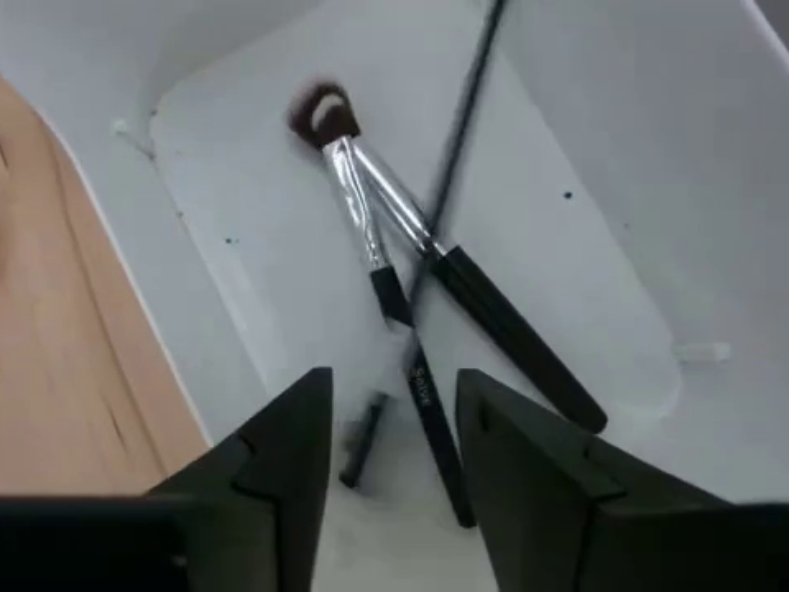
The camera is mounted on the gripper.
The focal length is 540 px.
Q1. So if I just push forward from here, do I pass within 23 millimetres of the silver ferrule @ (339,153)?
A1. nope

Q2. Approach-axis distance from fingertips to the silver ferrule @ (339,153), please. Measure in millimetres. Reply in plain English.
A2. Approx. 83 millimetres.

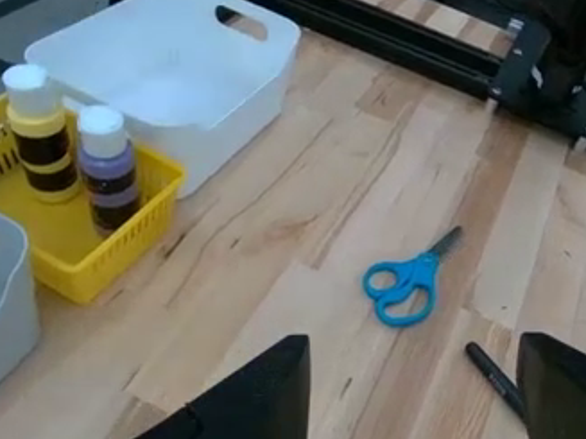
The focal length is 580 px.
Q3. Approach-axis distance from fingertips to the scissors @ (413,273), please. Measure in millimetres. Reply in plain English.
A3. Approx. 328 millimetres.

